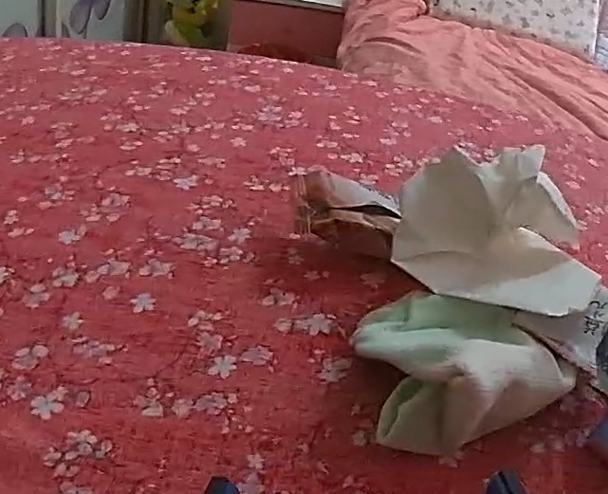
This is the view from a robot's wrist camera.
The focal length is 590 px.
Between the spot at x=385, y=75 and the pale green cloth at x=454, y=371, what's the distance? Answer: Around 51.9 inches
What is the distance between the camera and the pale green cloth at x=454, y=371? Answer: Around 6.1 inches
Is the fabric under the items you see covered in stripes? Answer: No, it has a floral pattern.
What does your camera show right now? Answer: A crumpled white paper, a folded pale green cloth and a brownish wrapper lie together on a red floral fabric.
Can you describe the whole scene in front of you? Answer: I see a surface covered in red fabric with small pale flowers, with a crumpled piece of paper, a pale green cloth and a brownish wrapper bunched together on the right. Behind it are salmon-pink bedding and a pale patterned pillow. Something yellow and some pale panels with purple decorations are visible at the top left.
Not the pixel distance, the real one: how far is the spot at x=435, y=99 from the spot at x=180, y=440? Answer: Around 14.3 inches
